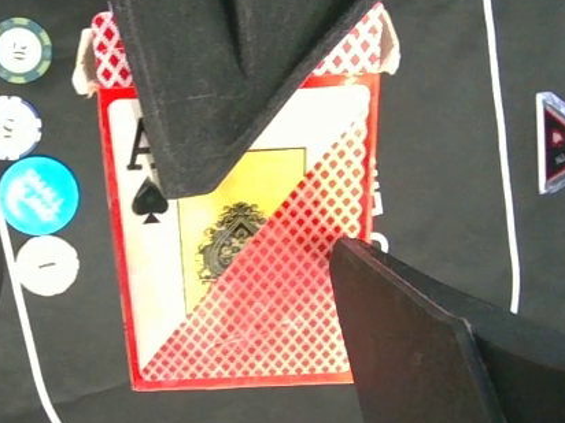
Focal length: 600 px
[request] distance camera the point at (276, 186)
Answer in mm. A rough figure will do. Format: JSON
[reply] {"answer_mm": 146}
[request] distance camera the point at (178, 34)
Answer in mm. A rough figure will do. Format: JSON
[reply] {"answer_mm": 114}
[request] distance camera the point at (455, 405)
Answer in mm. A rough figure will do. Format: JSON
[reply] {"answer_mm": 92}
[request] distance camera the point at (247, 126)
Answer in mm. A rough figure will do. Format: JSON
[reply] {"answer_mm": 128}
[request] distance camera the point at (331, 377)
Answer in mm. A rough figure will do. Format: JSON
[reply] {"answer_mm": 172}
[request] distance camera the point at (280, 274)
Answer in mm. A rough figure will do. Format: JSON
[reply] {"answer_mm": 156}
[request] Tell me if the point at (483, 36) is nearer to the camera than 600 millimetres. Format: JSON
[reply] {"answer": true}
